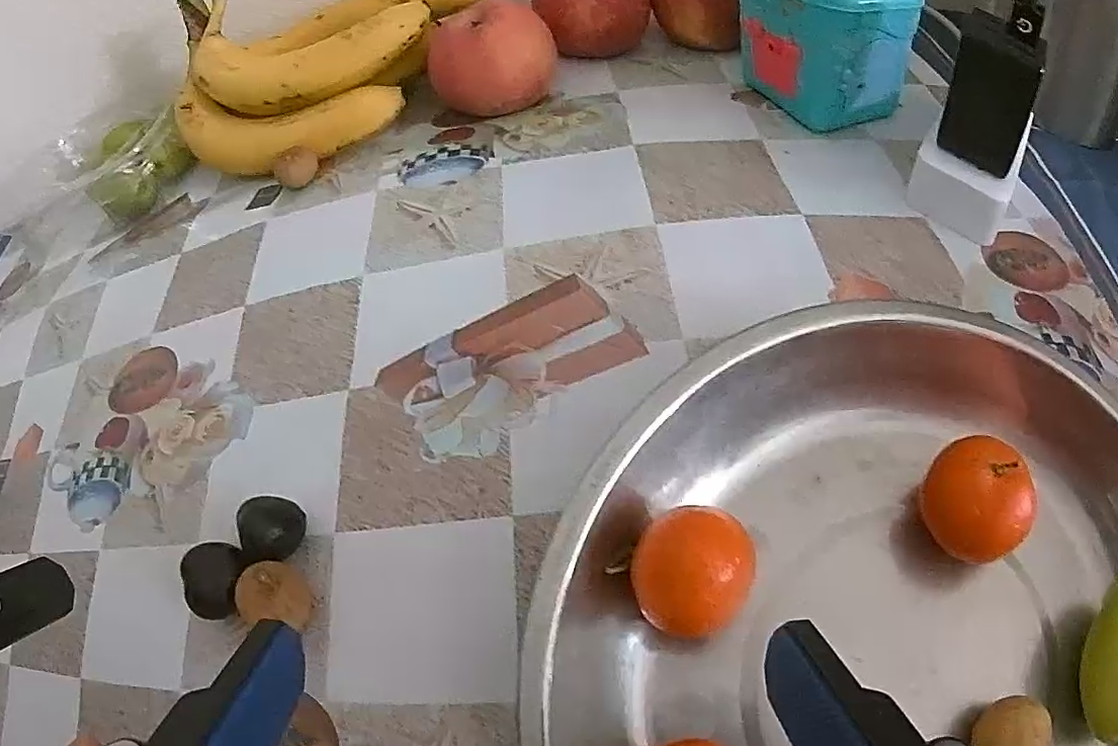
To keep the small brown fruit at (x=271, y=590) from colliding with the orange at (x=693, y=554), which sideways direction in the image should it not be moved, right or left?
Right

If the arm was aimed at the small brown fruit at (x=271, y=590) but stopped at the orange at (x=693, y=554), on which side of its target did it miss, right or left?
Right

